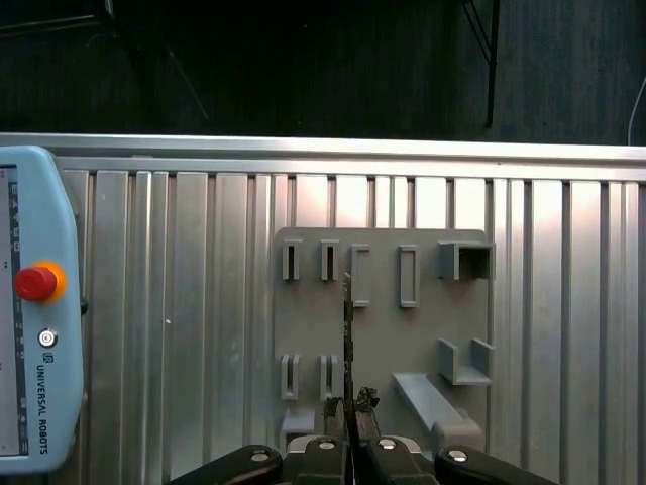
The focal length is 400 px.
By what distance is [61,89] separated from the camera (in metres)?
1.206

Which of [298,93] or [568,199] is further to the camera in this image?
[298,93]

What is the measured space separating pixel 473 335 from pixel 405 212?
0.452 ft

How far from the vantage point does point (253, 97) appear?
1213 mm

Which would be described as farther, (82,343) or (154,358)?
(154,358)

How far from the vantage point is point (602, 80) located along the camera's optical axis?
125.9 cm

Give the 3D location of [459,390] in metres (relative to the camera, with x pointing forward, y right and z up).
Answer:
(0.391, 0.136, -0.140)

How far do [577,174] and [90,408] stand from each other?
540mm

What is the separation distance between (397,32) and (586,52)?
24.20 inches

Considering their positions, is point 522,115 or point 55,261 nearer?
point 55,261

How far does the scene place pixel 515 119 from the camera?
4.064 ft

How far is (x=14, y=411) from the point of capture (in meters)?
0.356

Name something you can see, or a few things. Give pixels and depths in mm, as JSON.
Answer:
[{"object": "grey holder plate", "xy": [424, 323], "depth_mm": 389}]

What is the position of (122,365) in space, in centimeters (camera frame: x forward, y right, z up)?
(39.0, -19.5, -11.5)

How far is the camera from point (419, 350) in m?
0.388

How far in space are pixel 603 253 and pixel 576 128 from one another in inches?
41.78

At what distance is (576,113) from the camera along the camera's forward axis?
1250mm

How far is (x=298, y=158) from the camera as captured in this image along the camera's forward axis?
39.9cm
